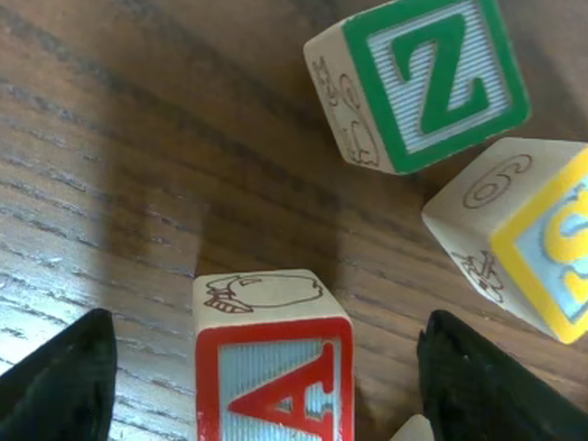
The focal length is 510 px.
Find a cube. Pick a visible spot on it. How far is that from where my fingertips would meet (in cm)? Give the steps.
Where the fingertips would meet: pixel (260, 340), depth ~ 9.5 cm
Cube: pixel (414, 74), depth ~ 9.0 cm
Ahead = object depth - fingertip depth = 9.0 - 9.5 = -0.5 cm
Right of the fingertips ~ 2.7 cm
Down from the fingertips ~ -4.9 cm
Distance = sqrt(ahead**2 + right**2 + down**2) = sqrt((-0.5)**2 + 2.7**2 + (-4.9)**2) = 5.6 cm
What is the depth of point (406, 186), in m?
0.123
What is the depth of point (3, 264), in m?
0.111
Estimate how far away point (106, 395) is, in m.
0.094
